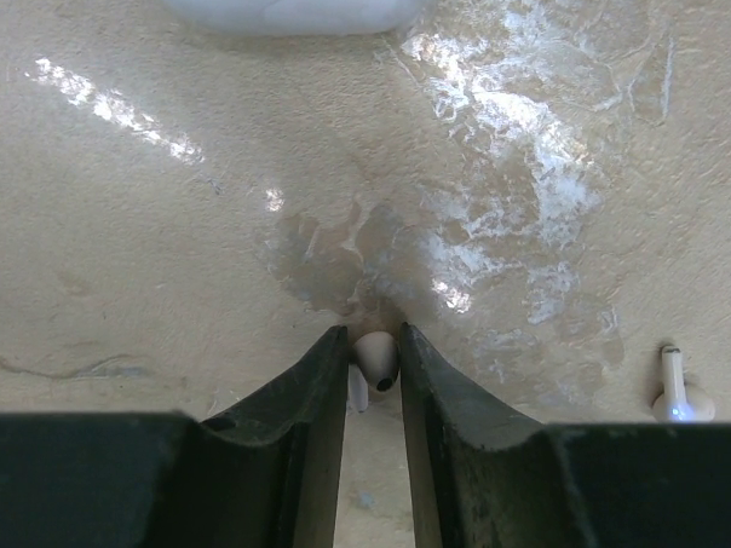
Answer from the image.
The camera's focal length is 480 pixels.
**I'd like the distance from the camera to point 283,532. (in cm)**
6.8cm

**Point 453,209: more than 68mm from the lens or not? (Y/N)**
Y

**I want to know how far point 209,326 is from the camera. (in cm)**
14.9cm

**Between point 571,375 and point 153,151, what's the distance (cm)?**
14.7cm

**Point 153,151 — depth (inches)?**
5.0in

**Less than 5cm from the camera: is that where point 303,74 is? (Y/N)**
N

